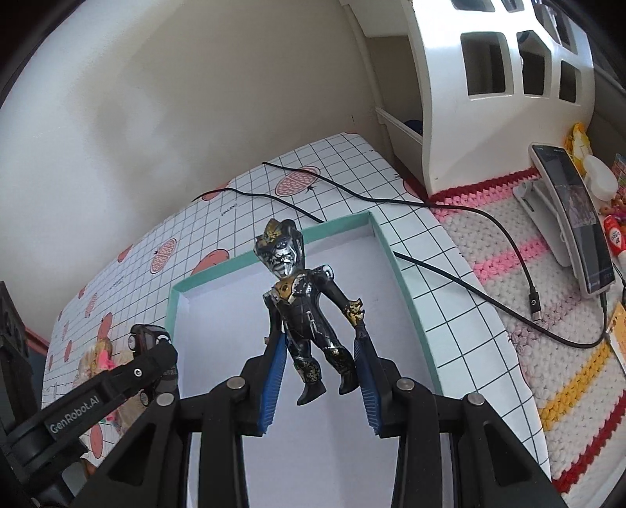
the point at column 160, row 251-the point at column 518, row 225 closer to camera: point at column 518, row 225
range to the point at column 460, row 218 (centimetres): 20.7
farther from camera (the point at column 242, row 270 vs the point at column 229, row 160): point at column 229, row 160
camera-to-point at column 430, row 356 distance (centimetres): 12.5
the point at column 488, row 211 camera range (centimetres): 20.1
